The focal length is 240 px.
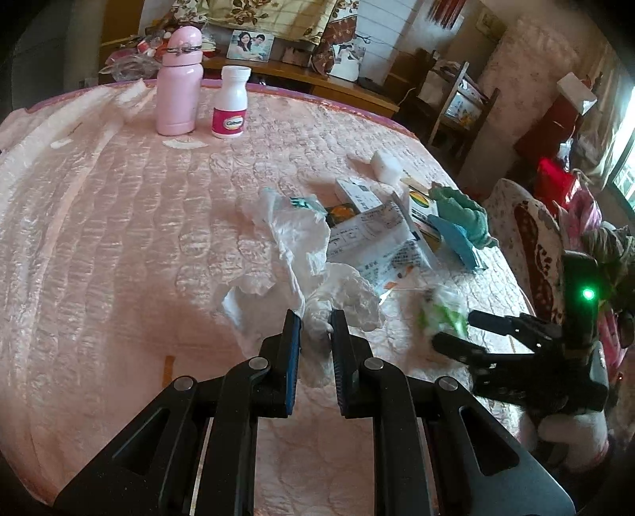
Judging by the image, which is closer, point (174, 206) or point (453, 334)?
point (453, 334)

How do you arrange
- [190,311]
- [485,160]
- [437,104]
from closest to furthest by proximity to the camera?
[190,311] < [437,104] < [485,160]

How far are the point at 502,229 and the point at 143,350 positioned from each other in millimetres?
1155

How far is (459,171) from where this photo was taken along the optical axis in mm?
1395

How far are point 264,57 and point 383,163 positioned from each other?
1331 mm

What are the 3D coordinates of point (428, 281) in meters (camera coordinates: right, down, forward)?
(0.127, 0.025, 0.253)

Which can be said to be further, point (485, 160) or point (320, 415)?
point (485, 160)

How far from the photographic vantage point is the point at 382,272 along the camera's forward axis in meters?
0.206

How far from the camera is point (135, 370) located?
0.382 ft

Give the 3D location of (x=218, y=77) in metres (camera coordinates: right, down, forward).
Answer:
(-0.540, -1.014, 1.012)

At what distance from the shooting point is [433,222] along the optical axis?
26.8 centimetres

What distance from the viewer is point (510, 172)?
127.9 centimetres

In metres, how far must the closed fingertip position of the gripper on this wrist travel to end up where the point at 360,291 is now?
0.035

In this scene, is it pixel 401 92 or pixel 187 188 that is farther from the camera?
pixel 401 92

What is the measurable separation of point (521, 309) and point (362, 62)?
170.5 cm

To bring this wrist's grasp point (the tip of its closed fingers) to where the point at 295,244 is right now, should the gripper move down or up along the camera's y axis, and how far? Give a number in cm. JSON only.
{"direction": "up", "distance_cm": 4.3}

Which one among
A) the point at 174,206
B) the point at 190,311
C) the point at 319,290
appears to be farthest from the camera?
the point at 174,206

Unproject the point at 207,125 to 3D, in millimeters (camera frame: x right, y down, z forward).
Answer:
(-172, -215, 324)

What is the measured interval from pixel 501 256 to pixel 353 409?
18.41 inches

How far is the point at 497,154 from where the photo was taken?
126.8cm

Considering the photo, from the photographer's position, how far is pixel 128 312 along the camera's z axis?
0.451ft

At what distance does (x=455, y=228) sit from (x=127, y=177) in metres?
0.386

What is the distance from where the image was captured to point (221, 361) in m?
0.145

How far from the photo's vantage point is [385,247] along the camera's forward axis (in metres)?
0.194

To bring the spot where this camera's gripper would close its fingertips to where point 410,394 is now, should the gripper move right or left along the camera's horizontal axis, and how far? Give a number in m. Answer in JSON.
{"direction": "right", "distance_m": 0.028}

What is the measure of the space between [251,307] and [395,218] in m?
0.148

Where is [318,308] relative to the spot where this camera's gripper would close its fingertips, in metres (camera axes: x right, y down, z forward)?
(0.002, -0.010, -0.007)
